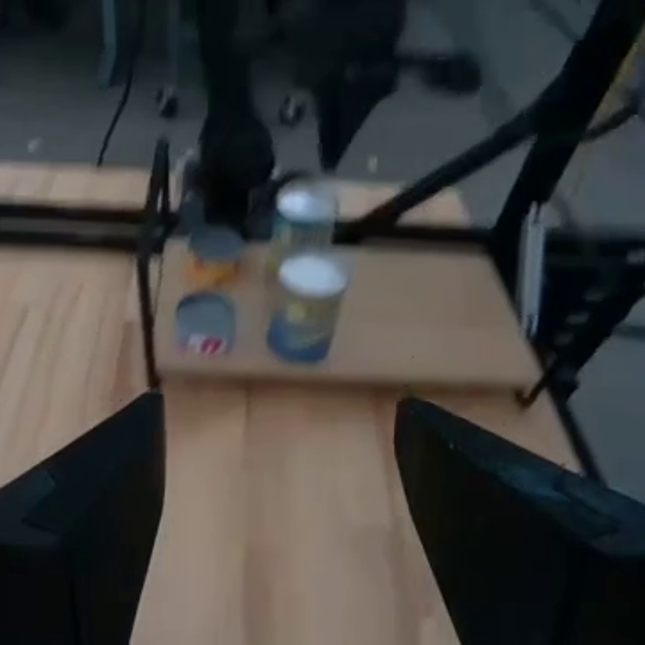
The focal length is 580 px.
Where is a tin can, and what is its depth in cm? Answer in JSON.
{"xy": [305, 199], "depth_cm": 61.0}
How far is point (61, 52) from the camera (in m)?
3.090
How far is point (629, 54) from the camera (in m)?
0.591
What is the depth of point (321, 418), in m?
0.598
